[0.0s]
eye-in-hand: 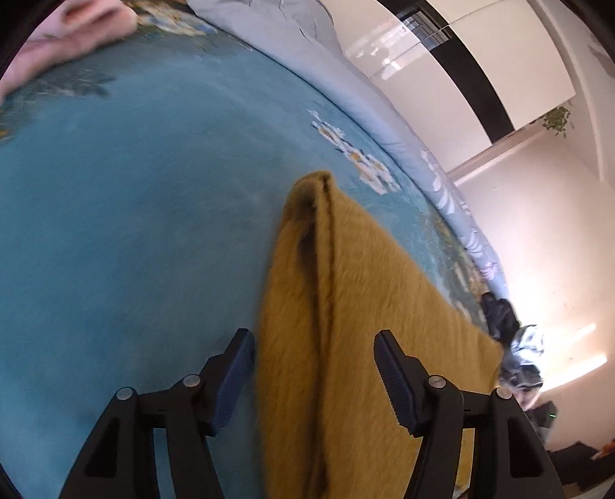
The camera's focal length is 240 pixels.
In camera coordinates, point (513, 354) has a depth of 42 centimeters.
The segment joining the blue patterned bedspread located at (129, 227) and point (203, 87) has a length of 21 centimeters.
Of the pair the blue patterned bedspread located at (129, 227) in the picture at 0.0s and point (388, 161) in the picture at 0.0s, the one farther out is point (388, 161) in the picture at 0.0s.
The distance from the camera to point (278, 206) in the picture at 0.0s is 20 centimeters.
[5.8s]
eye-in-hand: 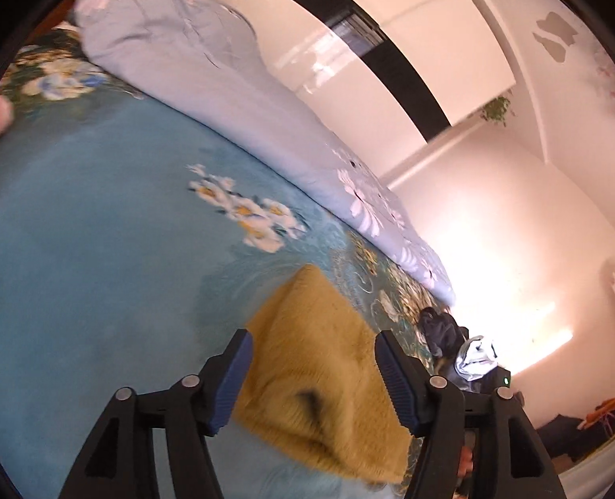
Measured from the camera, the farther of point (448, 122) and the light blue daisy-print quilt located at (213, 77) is point (448, 122).
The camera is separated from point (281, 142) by 51 centimeters.
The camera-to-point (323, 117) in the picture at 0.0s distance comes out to 39 centimeters.
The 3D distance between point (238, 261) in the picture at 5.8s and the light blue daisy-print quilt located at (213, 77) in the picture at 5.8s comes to 48 centimeters.
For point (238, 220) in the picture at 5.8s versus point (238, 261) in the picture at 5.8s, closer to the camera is point (238, 261) in the picture at 5.8s.
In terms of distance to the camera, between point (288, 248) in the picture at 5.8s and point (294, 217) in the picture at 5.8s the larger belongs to point (294, 217) in the picture at 5.8s.
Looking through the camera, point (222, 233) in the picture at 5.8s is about 31 centimeters away.
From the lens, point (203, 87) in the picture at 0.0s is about 22 centimeters away.
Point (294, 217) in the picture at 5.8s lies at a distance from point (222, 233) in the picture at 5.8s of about 18 centimeters.
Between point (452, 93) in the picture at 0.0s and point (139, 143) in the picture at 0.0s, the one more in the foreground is point (139, 143) in the picture at 0.0s.
